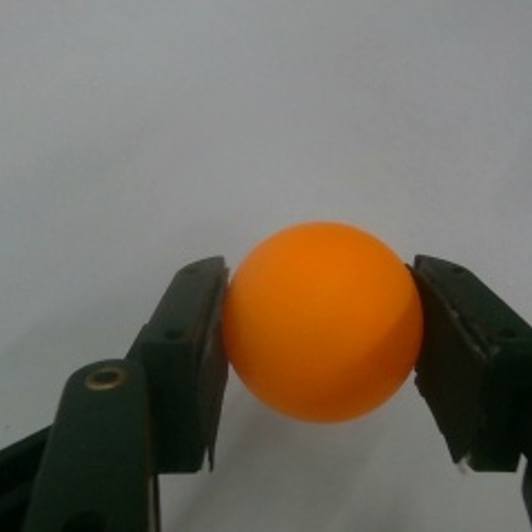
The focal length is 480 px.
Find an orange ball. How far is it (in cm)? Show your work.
Location: (322, 311)
Edge pixels: (278, 233), (367, 412)
Apparent size = sqrt((367 - 278)^2 + (412 - 233)^2) = 200 px
Physical size: about 3.2 cm
Distance from the camera = focal length * physical size / apparent size = 480 * 3.2 / 200 = 7.7 cm
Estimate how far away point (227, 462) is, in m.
0.13
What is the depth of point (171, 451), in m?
0.07
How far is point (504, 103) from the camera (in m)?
0.25
